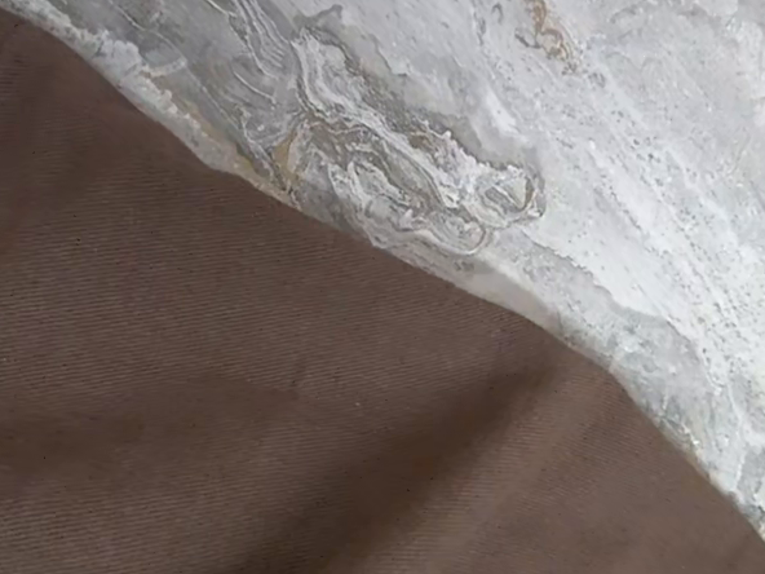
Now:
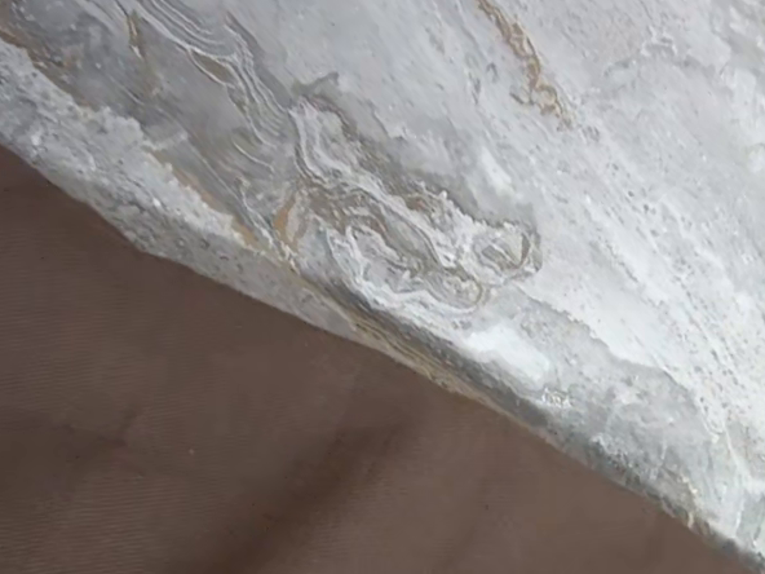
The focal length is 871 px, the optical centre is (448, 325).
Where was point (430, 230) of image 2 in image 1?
[434, 170]
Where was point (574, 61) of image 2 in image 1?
[580, 6]
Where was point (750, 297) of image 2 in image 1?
[753, 251]
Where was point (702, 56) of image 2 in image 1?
[709, 7]
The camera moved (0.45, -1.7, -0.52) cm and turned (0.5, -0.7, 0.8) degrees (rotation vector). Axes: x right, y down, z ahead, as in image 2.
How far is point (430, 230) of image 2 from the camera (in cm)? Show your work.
Match in image 1: (434, 170)
Lens distortion: small, but non-square pixels can throw off triangulation
Depth ≈ 31.6 cm
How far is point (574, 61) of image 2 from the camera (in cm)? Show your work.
Match in image 1: (580, 6)
Lens distortion: small, but non-square pixels can throw off triangulation
Depth ≈ 35.3 cm
